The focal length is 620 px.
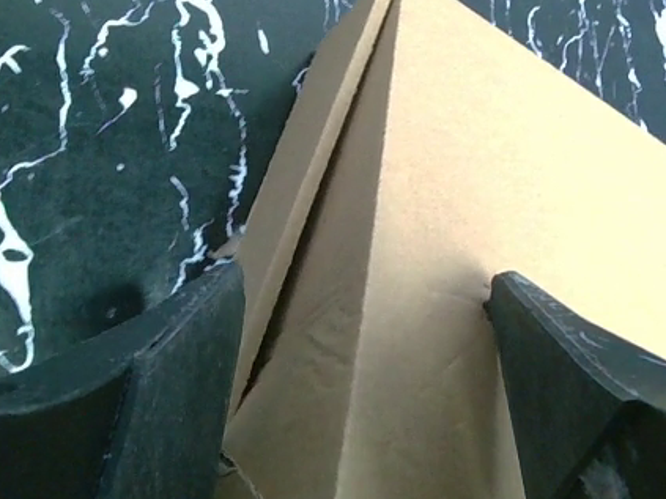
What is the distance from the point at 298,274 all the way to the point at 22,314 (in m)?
0.094

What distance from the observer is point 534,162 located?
18.8 centimetres

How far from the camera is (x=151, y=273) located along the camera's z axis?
8.56 inches

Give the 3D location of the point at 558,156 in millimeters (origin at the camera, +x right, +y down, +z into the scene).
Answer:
(74, -30, 195)

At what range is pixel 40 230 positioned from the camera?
20.5 centimetres

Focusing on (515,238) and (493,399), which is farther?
(515,238)

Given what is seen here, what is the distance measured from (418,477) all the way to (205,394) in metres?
0.048

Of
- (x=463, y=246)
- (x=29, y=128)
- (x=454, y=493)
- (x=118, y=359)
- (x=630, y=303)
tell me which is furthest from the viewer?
(x=29, y=128)

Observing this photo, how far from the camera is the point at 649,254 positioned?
0.197 meters

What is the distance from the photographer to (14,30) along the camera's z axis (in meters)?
0.209

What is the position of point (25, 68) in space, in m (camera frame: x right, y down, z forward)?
(-0.103, -0.061, 0.210)

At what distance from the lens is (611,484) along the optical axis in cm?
8.3

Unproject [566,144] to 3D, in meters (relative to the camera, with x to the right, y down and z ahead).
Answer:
(0.079, -0.036, 0.200)

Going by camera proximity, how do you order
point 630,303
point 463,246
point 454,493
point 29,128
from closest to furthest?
point 454,493, point 463,246, point 630,303, point 29,128

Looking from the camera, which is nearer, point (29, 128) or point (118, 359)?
point (118, 359)

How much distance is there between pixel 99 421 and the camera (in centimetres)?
8.2

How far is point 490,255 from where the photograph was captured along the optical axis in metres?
0.164

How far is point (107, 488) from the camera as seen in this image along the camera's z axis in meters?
0.082

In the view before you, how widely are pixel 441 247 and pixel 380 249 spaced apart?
0.018 meters

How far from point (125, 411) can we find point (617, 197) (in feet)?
0.572

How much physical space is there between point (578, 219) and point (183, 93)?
0.485ft

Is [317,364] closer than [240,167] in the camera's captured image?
Yes

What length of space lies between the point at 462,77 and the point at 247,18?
0.339 feet
